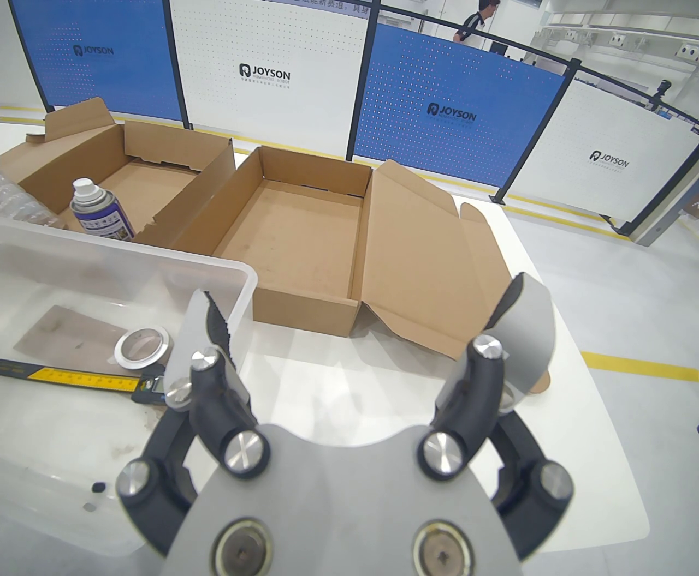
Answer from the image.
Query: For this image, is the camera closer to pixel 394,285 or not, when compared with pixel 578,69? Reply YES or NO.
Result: YES
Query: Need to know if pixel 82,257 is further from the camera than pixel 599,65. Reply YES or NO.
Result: NO
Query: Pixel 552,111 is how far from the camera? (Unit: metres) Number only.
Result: 1.91
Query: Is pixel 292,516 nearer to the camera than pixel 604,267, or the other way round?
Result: pixel 292,516
